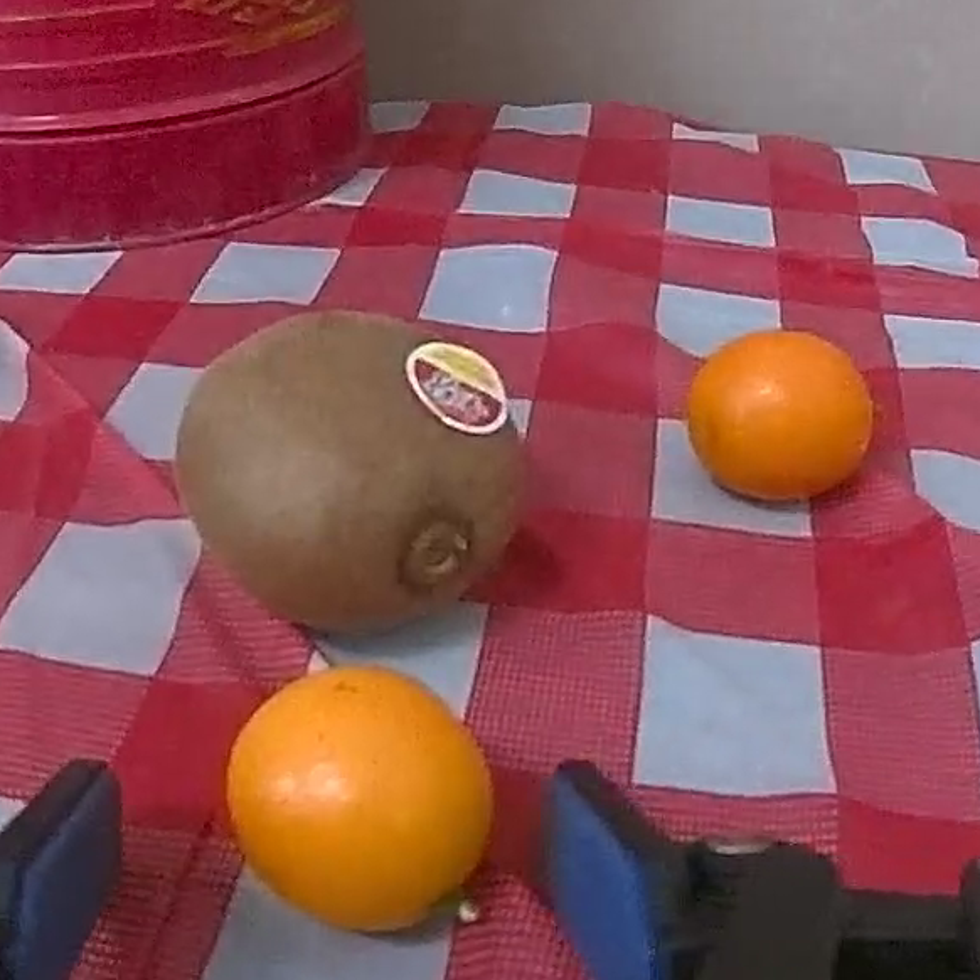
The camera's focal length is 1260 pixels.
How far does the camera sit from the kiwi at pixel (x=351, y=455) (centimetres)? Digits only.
18.9
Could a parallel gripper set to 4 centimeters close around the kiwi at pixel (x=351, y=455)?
No
